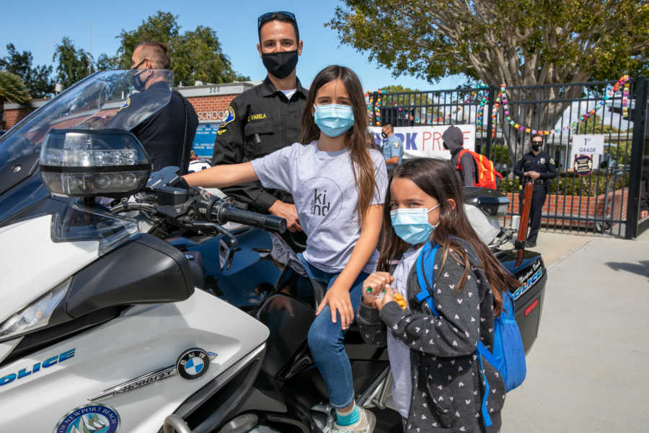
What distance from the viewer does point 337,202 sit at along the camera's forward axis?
5.68 feet

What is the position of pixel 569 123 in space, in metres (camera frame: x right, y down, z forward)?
(4.20, -1.60, 8.00)

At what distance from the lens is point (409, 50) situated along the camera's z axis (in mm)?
14469

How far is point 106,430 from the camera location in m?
1.10

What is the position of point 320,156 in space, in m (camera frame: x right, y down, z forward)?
(-0.02, -0.24, 1.85)

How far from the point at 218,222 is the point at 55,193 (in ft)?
1.45

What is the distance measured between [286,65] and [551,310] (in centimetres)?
361

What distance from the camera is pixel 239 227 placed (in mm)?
1885

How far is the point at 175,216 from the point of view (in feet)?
4.15

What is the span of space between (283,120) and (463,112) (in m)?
7.22

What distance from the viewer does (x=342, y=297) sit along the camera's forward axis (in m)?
1.53

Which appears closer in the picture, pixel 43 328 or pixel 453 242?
pixel 43 328

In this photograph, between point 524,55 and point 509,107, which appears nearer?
point 509,107

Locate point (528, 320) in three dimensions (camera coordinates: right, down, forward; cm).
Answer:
(101, 52, 230)

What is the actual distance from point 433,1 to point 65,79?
41.6 m

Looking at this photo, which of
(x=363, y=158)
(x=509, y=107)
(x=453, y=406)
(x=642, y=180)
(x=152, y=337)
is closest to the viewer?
(x=152, y=337)

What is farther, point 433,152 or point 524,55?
point 524,55

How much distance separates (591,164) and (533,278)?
641 centimetres

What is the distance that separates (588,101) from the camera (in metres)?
7.88

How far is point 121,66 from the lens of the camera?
1372 inches

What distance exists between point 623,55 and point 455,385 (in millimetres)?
12968

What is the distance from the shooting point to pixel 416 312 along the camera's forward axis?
147cm

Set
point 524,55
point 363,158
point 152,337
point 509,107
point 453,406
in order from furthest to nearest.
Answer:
point 524,55 → point 509,107 → point 363,158 → point 453,406 → point 152,337
